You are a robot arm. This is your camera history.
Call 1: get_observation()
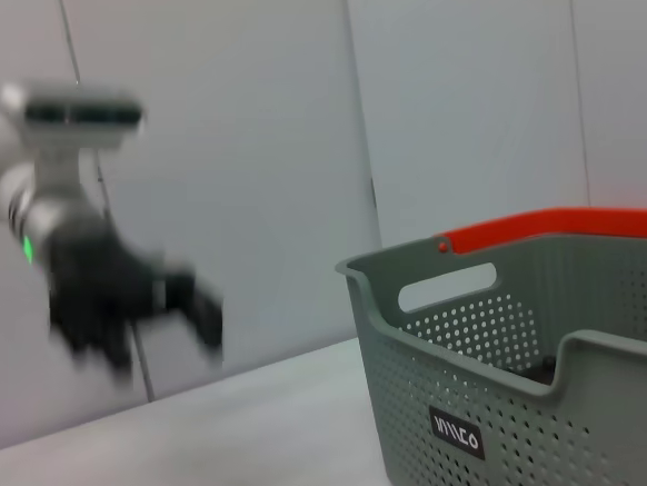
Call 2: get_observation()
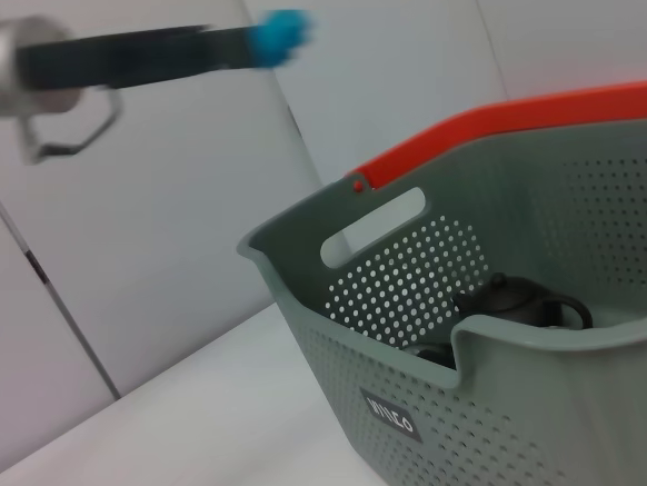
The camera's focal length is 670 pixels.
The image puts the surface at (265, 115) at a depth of 912 millimetres.
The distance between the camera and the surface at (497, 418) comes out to 291 millimetres.
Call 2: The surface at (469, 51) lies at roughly 595 millimetres from the camera.
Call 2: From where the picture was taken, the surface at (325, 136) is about 875 millimetres away.
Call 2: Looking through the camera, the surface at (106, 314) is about 866 millimetres away.
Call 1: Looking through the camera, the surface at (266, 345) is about 979 millimetres away.
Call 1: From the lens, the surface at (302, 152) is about 964 millimetres away.
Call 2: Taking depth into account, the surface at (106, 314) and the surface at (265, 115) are 332 millimetres apart.
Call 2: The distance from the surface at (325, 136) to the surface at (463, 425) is 601 millimetres.
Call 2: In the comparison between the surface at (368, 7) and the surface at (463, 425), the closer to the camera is the surface at (463, 425).
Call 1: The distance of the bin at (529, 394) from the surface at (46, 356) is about 698 millimetres.
